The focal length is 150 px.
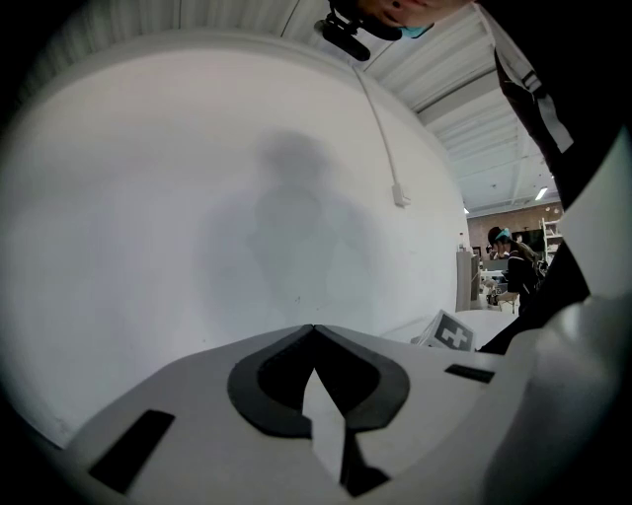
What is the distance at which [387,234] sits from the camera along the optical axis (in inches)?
21.94

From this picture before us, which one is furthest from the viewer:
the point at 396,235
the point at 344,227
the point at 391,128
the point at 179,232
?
the point at 391,128

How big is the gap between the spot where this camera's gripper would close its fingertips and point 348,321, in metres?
0.39

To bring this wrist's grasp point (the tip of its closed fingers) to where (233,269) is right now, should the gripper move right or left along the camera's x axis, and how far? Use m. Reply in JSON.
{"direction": "left", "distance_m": 0.194}

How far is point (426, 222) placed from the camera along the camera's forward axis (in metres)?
0.74

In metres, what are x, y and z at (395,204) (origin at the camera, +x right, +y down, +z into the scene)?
(0.357, -0.212, 0.600)

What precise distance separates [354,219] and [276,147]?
1.081 ft

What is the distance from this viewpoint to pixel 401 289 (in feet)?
1.93

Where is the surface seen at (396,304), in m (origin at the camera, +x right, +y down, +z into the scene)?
(0.344, 0.222, 0.567)

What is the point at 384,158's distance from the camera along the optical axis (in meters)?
0.60

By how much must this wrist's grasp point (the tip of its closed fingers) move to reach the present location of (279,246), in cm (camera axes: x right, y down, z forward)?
(-9.6, -6.9, 25.6)

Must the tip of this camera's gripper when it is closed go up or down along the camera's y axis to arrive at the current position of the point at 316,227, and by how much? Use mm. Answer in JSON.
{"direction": "up", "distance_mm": 124}

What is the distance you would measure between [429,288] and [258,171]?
979 millimetres

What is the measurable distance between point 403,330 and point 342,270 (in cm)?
48.0

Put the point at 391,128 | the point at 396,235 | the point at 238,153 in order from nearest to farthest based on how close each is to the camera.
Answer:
the point at 238,153 → the point at 396,235 → the point at 391,128

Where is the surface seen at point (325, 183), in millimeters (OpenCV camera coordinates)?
(31, -213, 437)

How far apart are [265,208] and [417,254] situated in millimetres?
720

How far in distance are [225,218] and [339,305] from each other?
0.39m

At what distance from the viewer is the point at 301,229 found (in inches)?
15.54

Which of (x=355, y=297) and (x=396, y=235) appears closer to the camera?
(x=355, y=297)

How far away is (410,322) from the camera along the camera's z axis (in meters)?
0.62

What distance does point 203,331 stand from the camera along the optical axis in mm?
271

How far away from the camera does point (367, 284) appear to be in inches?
19.41

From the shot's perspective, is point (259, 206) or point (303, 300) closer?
point (259, 206)

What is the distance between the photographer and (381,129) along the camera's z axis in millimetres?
627

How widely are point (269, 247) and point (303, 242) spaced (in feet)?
0.30

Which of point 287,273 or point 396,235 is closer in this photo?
point 287,273
